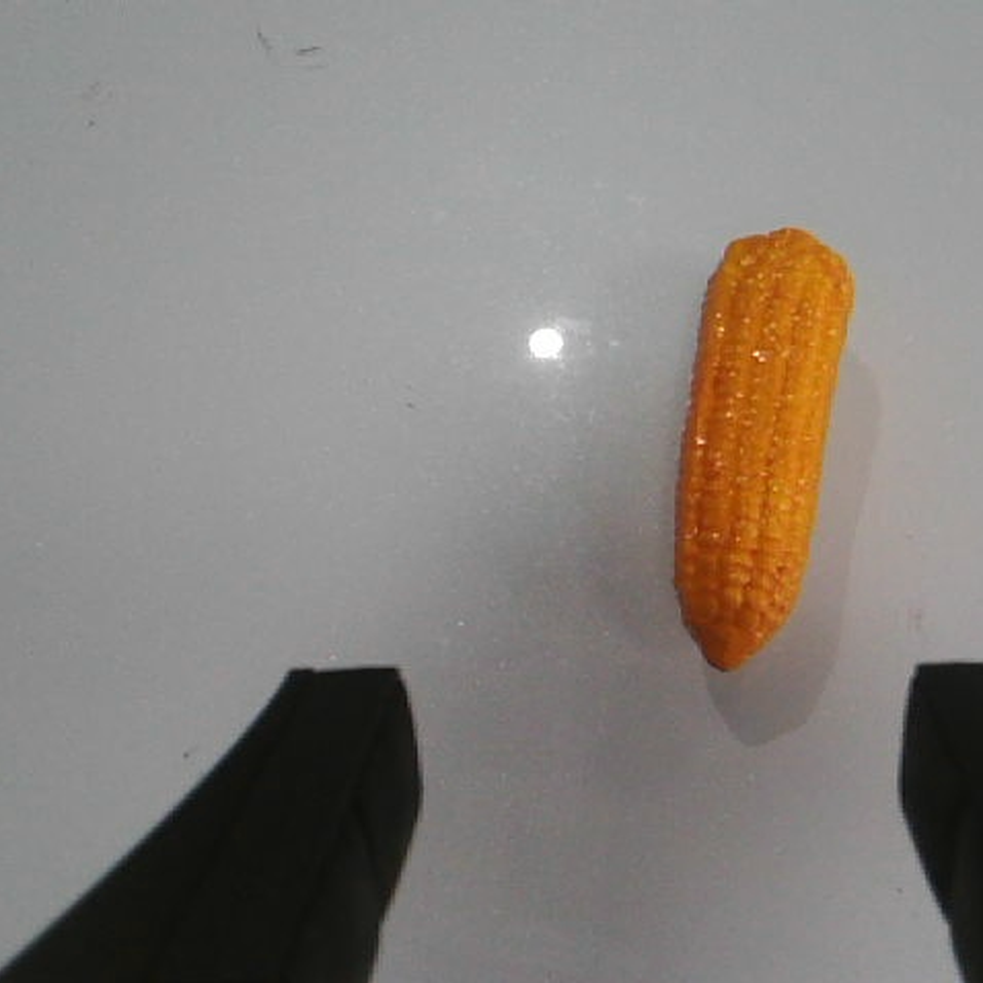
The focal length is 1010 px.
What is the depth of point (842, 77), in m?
0.39
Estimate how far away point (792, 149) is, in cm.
37.7
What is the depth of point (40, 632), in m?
0.33
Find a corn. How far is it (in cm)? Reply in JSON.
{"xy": [776, 309], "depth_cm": 30.0}
